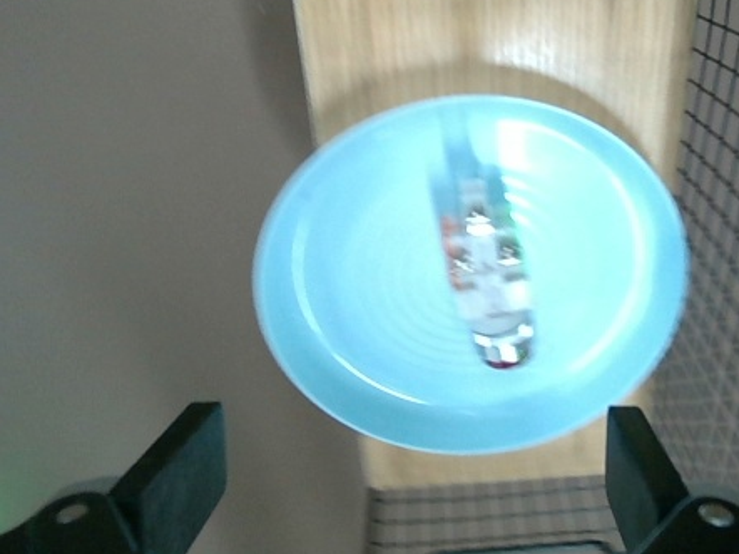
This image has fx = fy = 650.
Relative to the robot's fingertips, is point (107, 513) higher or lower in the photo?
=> lower
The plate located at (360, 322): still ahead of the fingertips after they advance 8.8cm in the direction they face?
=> yes
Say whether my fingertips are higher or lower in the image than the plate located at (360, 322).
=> lower
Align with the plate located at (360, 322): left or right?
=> left
